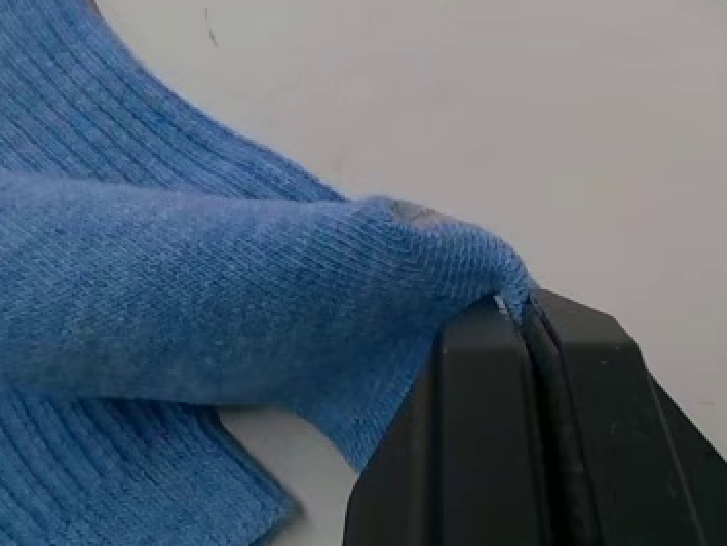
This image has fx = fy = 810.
Pixel [79, 298] lies at roughly 10 cm from the camera.
In the comparison between pixel [237, 239] and pixel [518, 356], the closer to the camera is pixel [518, 356].
From pixel [518, 356] to pixel [237, 239] it is 4 cm.
In the comparison between pixel [202, 434] and pixel [627, 393], the closer to the camera is pixel [627, 393].
Pixel [132, 512] sits deeper in the scene than pixel [647, 495], by 6 cm.
